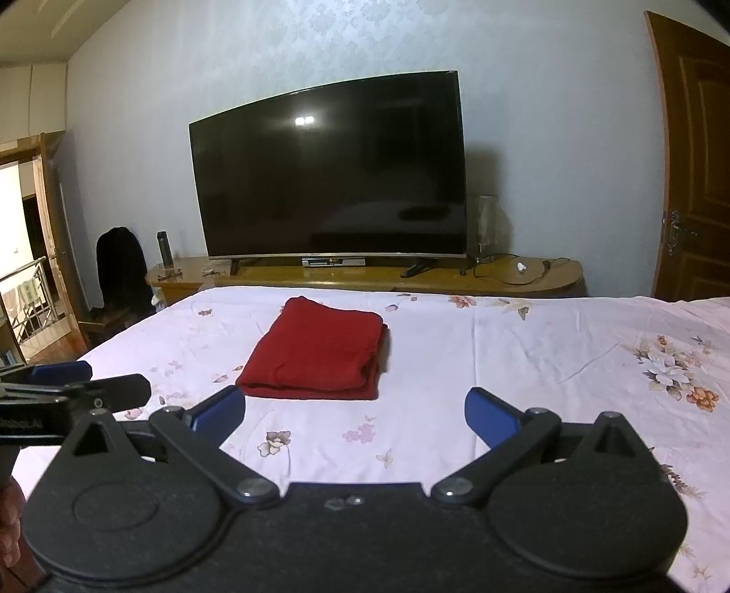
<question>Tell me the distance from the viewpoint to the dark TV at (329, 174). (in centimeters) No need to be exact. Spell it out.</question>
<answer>one hundred twenty-one centimetres</answer>
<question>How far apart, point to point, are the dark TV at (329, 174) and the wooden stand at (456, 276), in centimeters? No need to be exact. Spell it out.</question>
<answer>sixty-one centimetres</answer>
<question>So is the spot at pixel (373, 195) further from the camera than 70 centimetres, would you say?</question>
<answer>yep</answer>
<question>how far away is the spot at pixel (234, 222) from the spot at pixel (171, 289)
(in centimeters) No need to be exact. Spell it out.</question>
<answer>forty-nine centimetres</answer>
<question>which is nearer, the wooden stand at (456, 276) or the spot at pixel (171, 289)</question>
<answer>the wooden stand at (456, 276)</answer>
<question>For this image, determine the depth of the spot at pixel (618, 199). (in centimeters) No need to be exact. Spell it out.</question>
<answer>one hundred twelve centimetres</answer>
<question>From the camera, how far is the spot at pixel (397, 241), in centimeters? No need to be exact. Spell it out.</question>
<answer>one hundred twenty-six centimetres</answer>
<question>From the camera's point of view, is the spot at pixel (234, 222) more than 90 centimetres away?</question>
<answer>yep</answer>
